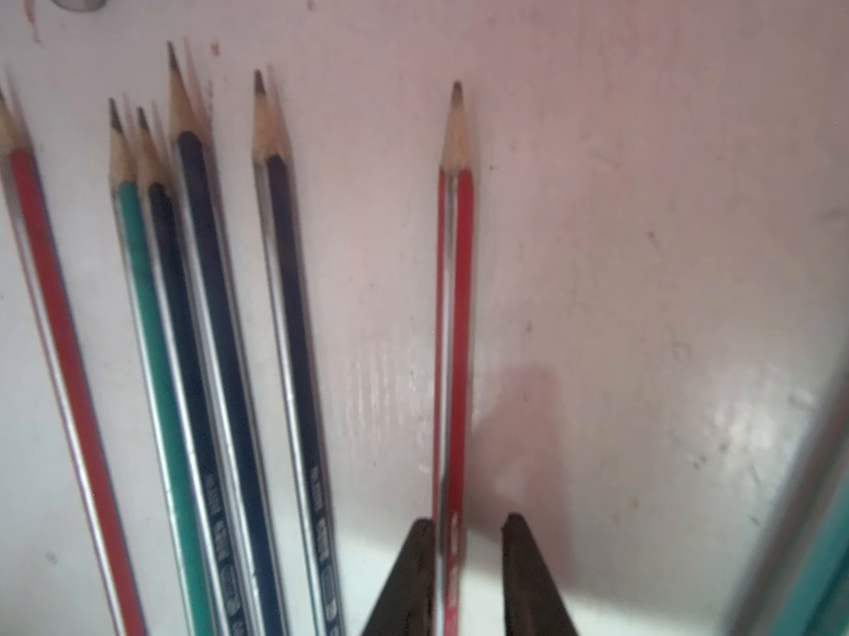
1. What is the forward (approach-axis) distance from the jaw tips to the bare red pencil near (x=455, y=321), in centimetres? Roughly is fine. Don't use digits.
Two centimetres
2. Operator question: how far should I jog the arm left/right and up/down to center on the bare red pencil near (x=455, y=321), in centimetres? Roughly is fine. Don't use digits.
Zero centimetres left, four centimetres up
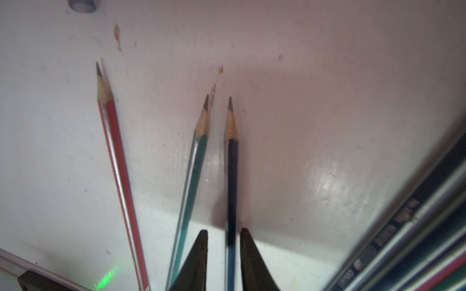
3. What is the forward (approach-axis) distance from the jaw tips to the red pencil near (x=118, y=164), in centimetres? Roughly is fine. Don't use digits.
Three centimetres
4. Operator question: how far should I jog the arm left/right and up/down to center on the dark blue pencil near (x=232, y=176), in centimetres? Roughly is fine. Don't use digits.
Zero centimetres right, three centimetres up
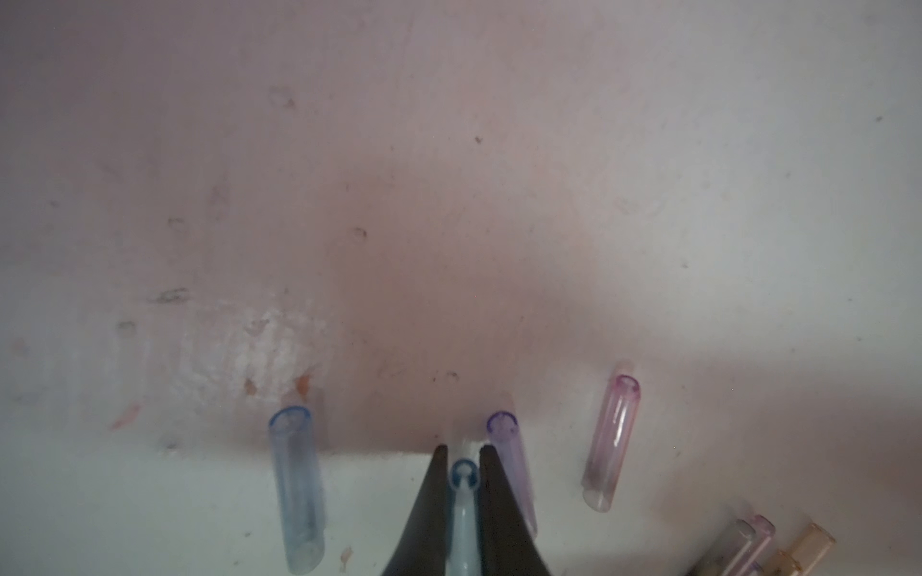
5. What is the forward (approach-axis) distance from the jaw tips to the pink cover near (x=613, y=441), in centimetres? Roughly is fine. Don't use digits.
Two centimetres
6. Operator question: how far should I jog the arm left/right and up/down to center on the blue cover near (x=296, y=489), in centimetres? Roughly is fine. Don't use digits.
Five centimetres left, zero centimetres down
